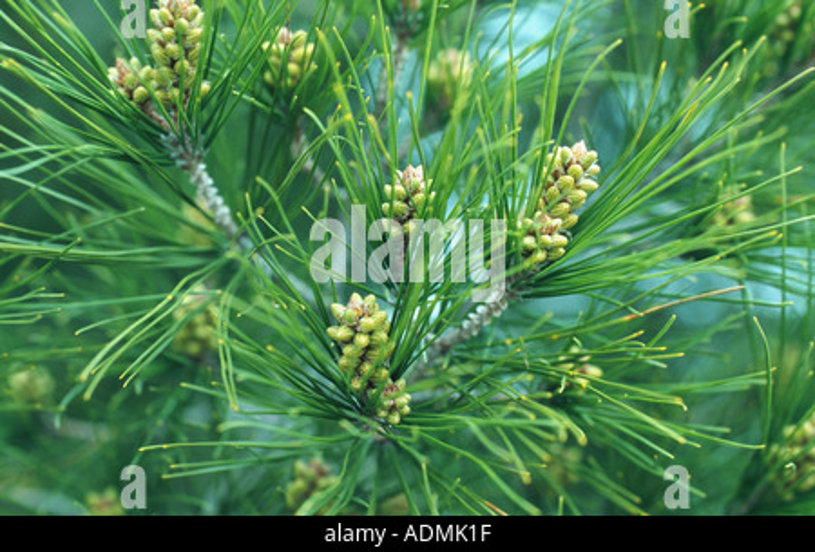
(1) Can you estimate how far the immature cone @ <558, 205> is from the pollen cone cluster @ <370, 355>? (in millimeters)
Solution: 66 mm
(2) The pollen cone cluster @ <370, 355> width? (in millimeters)
Solution: 16 mm
(3) Measure longest side of the pollen cone cluster @ <370, 355>. (in millimeters)
Solution: 37 mm
(4) Say the depth of the pollen cone cluster @ <370, 355>. (in millimeters)
Solution: 252 mm
(5) So how long's the immature cone @ <558, 205>? (in millimeters)
Solution: 37 mm
